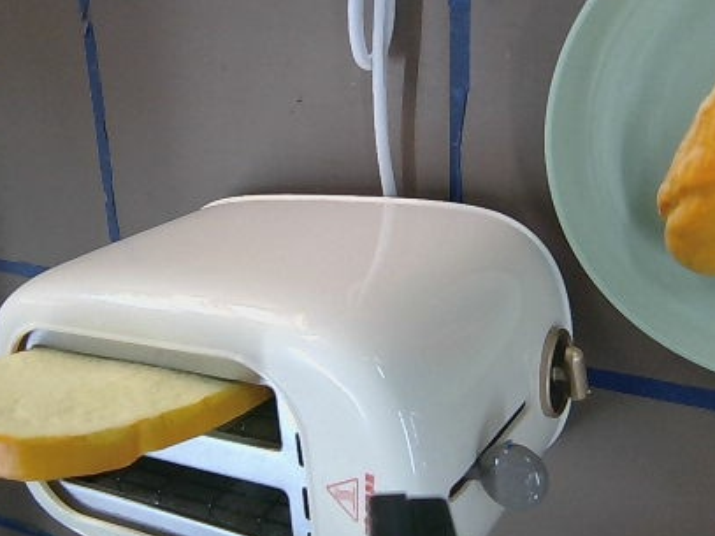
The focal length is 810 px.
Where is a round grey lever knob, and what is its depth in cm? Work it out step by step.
Position in the image: (510, 471)
Endpoints: (487, 449), (540, 502)
Size in the image = √((540 - 487)² + (502 - 449)²) = 75 px
Actual size ≈ 2.5 cm
Depth = focal length · actual size / size in the image = 810 · 2.5 / 75 = 27.0 cm
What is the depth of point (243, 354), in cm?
28.3
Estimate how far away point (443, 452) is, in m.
0.270
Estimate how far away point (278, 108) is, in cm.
44.4
